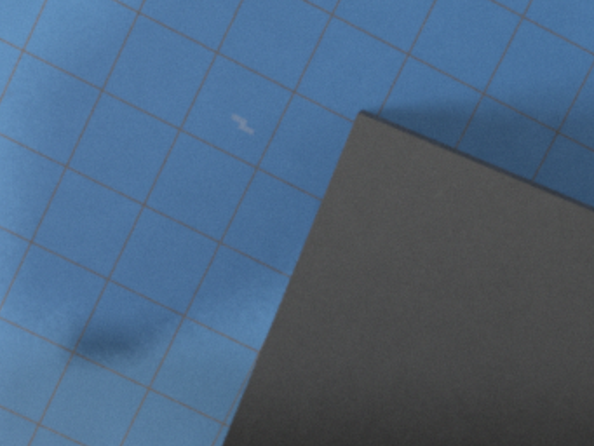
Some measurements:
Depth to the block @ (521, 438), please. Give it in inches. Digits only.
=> 3.1
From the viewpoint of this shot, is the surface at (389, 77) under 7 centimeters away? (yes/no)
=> no
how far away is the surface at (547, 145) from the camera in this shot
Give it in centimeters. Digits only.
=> 11.9
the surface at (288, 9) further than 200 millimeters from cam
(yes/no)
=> no
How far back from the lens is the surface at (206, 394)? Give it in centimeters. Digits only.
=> 12.4
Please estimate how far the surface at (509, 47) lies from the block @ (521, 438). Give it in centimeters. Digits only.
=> 5.3
